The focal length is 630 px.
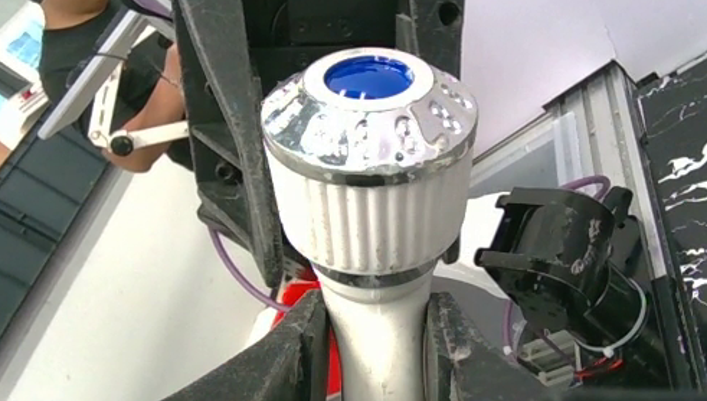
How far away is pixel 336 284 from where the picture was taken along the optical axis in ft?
0.38

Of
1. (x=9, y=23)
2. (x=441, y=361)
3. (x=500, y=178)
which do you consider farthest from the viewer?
(x=9, y=23)

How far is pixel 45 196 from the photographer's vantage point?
225.2 cm

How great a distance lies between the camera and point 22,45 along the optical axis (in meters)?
3.08

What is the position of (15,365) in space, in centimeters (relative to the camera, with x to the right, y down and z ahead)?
(-103.1, 50.8, 198.1)

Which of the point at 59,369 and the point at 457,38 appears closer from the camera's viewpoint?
the point at 457,38

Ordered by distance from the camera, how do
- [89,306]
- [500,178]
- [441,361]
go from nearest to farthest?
[441,361], [500,178], [89,306]

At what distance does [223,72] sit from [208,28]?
1.4 cm

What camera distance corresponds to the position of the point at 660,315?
44.8cm

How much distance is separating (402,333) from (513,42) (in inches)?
24.01

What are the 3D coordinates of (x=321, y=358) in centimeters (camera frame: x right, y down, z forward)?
(-0.6, 3.1, 12.1)

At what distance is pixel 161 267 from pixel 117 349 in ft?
1.15

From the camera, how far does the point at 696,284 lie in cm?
44.3

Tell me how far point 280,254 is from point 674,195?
1.465 feet

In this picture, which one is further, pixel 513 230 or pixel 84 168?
pixel 84 168

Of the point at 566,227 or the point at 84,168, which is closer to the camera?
the point at 566,227

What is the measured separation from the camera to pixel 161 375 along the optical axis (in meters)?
2.23

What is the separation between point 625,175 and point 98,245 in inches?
81.89

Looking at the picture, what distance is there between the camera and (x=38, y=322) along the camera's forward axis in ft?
6.79

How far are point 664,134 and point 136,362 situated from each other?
202.9 centimetres

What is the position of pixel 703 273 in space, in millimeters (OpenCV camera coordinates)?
(264, 54, 444)

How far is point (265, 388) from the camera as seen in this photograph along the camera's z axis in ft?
0.28

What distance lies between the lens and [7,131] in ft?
7.69
